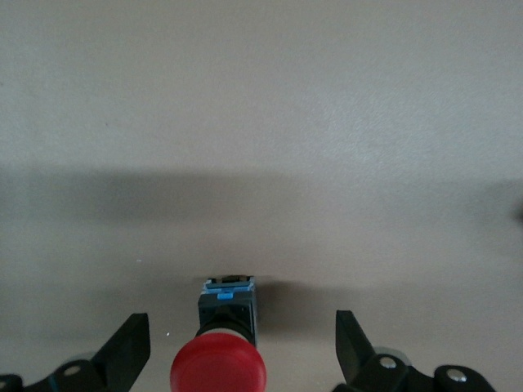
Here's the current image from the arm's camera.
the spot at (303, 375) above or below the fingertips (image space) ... below
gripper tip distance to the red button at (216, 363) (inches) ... 1.6
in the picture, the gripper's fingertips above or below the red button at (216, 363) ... above
